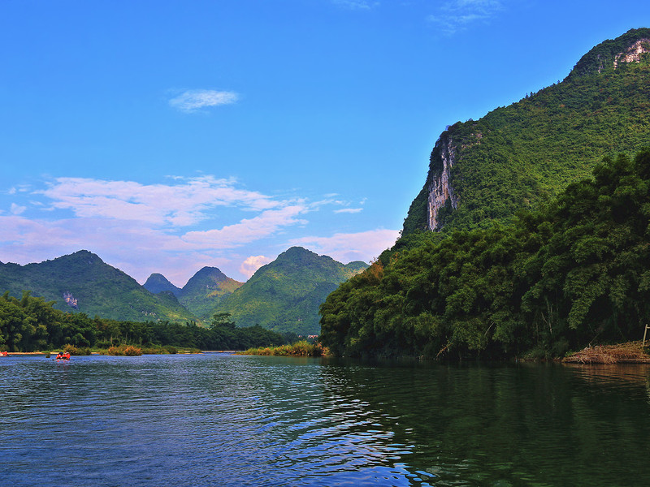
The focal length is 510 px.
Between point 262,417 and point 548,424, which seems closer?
point 548,424

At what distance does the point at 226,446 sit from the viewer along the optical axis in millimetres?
12267

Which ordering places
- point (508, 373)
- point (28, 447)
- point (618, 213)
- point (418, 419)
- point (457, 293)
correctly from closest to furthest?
point (28, 447) → point (418, 419) → point (508, 373) → point (618, 213) → point (457, 293)

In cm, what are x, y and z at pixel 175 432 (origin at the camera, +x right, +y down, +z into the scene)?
(-409, 520, 1423)

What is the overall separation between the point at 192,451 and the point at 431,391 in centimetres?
1378

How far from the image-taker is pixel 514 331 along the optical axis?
4676 centimetres

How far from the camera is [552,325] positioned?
4382 centimetres

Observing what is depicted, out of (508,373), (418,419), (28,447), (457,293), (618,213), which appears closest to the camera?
(28,447)

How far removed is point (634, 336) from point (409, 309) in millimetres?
24008

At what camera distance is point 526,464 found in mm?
9634

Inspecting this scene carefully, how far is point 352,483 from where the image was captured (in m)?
8.87

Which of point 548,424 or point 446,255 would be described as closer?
point 548,424

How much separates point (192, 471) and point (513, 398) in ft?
44.9

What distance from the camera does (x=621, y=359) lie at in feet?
117

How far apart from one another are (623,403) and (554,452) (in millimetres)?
8030

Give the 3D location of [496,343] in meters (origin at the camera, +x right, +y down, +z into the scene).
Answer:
(16.78, 9.85, 49.78)

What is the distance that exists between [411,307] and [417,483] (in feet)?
164

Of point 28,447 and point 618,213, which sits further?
point 618,213

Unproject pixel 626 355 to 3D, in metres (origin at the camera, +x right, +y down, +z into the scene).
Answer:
(21.26, 7.89, 35.58)

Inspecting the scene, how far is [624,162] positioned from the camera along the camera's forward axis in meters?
38.1

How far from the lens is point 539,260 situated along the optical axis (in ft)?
139

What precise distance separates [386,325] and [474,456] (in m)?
51.2

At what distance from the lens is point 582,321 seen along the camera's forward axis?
130 feet
